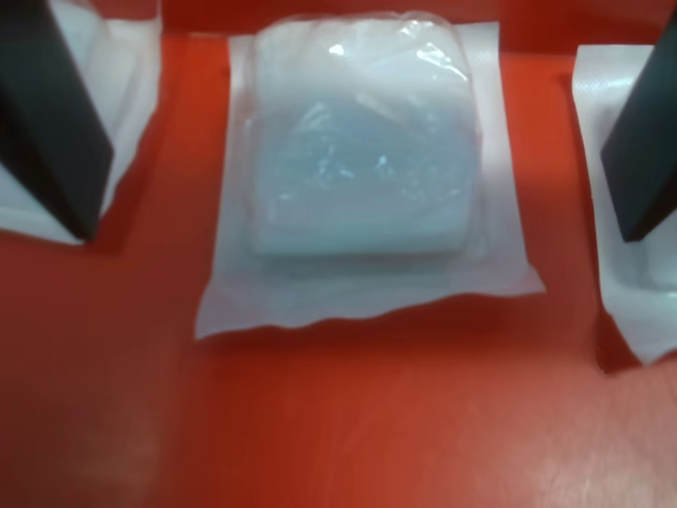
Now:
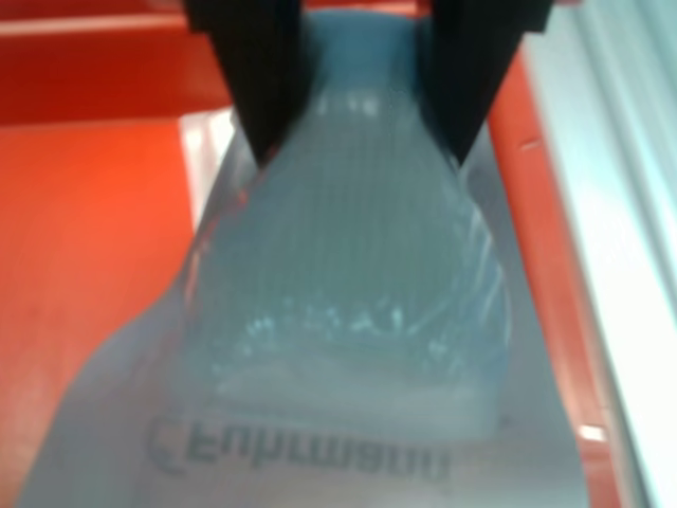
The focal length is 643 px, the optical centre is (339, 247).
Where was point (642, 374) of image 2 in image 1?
out of view
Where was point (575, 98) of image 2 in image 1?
out of view
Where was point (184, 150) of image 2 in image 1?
[584, 110]
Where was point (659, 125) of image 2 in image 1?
out of view
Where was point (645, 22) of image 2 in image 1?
out of view
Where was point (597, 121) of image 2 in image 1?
out of view
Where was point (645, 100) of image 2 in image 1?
out of view
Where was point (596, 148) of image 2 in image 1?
out of view
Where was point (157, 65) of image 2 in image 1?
out of view
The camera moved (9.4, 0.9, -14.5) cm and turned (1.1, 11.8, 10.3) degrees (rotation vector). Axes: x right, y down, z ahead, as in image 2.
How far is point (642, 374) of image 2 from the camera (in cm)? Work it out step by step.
Same point in image 1: out of view, so can't triangulate
Depth by eye ~ 28.2 cm
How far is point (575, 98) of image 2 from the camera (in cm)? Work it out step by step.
Same point in image 1: out of view, so can't triangulate
Depth by eye ~ 34.1 cm
